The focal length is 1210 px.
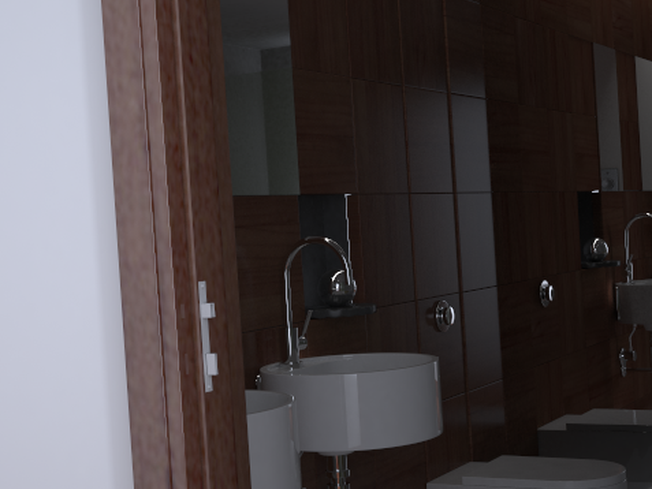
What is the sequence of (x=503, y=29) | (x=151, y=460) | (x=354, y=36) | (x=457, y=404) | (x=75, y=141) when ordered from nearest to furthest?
1. (x=151, y=460)
2. (x=75, y=141)
3. (x=354, y=36)
4. (x=457, y=404)
5. (x=503, y=29)

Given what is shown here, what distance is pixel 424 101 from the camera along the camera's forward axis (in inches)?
146

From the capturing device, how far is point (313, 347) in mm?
3071

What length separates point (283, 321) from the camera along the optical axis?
2.95m

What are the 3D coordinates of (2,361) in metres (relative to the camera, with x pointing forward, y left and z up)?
(1.68, 0.45, -0.16)

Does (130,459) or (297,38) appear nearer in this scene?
(130,459)

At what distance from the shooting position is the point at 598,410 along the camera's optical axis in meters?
3.96

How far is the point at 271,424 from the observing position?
2.13 metres

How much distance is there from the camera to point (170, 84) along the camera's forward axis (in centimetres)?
148

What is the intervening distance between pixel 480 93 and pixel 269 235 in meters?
1.40

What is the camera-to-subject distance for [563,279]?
4.00 m

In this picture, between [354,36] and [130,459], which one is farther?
[354,36]

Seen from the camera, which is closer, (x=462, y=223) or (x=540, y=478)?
(x=540, y=478)

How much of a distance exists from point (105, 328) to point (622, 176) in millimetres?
2638

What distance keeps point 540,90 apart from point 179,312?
2.76 meters

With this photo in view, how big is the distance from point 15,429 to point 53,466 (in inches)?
3.2

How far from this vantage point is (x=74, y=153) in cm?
160

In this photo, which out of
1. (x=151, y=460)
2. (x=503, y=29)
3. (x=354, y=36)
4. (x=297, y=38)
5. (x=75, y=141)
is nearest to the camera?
(x=151, y=460)

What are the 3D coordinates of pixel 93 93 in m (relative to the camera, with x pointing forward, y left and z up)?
(1.58, 0.30, 0.20)

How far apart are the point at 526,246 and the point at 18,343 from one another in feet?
8.65

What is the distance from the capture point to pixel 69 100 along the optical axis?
1597 mm

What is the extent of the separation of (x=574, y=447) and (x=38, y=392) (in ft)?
8.83

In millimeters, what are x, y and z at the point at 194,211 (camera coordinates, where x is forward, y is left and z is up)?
(1489, 161, 41)
